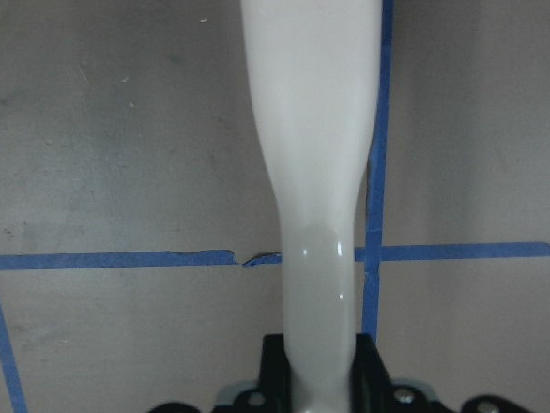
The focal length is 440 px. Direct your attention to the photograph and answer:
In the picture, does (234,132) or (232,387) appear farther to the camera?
(232,387)

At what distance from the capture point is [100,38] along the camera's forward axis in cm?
22.4

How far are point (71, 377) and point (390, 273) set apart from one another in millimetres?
221

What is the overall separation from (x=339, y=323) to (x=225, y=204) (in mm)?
133

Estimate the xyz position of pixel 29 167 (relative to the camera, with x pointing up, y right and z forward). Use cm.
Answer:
(2.2, -13.8, 24.7)

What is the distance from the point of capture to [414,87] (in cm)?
22.9

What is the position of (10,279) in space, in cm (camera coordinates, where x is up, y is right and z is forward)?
(-4.5, -16.2, 27.0)

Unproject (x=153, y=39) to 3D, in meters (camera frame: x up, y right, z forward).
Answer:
(0.085, -0.062, 0.224)

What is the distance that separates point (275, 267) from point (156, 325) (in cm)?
8.6

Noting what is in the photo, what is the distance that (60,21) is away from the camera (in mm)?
221

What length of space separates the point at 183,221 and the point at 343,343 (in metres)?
0.147

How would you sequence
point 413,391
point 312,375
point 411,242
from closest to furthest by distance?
point 413,391 → point 312,375 → point 411,242

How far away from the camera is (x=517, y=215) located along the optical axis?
25.2 cm

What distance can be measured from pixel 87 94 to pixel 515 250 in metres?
0.260

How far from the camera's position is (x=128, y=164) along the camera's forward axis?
0.805 ft

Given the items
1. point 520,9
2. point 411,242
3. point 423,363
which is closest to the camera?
point 520,9

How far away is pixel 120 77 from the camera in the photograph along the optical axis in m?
0.230

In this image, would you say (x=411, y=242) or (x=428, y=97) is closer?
(x=428, y=97)

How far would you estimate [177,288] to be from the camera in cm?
27.1

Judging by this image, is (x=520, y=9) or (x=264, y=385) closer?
(x=264, y=385)

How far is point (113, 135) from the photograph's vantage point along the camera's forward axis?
240mm

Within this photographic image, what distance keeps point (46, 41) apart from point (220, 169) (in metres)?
0.109

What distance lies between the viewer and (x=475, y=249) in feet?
0.850
